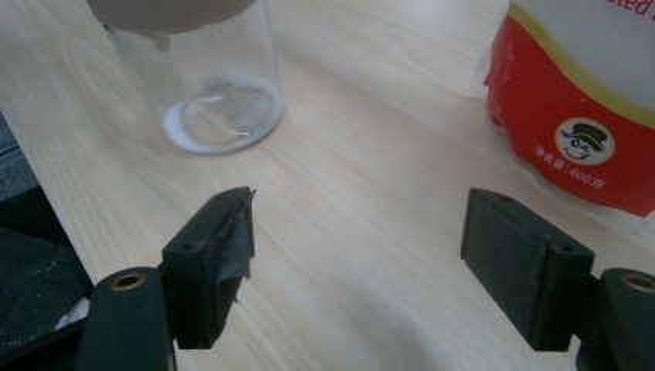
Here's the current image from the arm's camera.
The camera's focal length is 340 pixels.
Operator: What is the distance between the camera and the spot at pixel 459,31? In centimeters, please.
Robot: 26.9
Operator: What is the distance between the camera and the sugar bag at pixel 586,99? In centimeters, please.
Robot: 13.1
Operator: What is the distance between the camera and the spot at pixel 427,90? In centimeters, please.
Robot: 22.3
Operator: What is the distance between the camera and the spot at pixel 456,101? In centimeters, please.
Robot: 21.4
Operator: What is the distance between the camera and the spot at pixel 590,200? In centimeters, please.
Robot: 15.4
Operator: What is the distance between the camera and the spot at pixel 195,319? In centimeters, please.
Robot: 6.7
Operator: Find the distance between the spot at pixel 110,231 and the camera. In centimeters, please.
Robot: 16.9
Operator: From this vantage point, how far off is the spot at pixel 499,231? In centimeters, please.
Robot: 8.2
